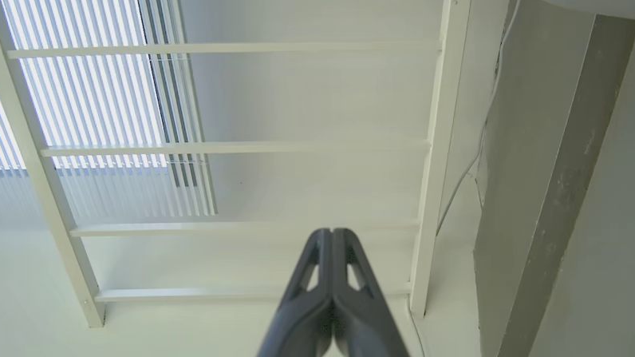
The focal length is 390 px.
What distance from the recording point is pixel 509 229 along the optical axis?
811 millimetres

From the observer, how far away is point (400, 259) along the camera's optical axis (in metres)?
1.00

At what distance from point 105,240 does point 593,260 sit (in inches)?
43.81

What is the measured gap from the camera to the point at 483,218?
0.94 m

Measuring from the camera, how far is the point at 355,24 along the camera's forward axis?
0.91m

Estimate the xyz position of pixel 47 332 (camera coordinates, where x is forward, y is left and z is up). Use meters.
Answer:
(0.983, 0.701, -0.401)

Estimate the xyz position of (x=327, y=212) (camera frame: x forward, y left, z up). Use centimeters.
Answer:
(107.4, -3.1, -9.5)

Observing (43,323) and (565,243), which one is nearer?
(565,243)

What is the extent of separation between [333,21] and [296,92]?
0.582ft

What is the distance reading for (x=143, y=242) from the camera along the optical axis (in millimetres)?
1050

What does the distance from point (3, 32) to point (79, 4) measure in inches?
5.51

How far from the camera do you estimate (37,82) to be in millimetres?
804

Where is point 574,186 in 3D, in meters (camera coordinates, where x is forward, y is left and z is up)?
(0.665, -0.444, -0.014)

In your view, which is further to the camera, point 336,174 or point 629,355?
point 336,174

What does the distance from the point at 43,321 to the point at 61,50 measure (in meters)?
0.70

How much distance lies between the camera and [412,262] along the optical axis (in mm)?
989

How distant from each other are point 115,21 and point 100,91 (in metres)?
0.14

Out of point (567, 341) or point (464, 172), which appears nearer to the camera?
point (567, 341)

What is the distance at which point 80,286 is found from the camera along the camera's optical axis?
936 mm

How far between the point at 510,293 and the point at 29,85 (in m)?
1.08

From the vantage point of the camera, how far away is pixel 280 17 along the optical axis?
90.1 cm
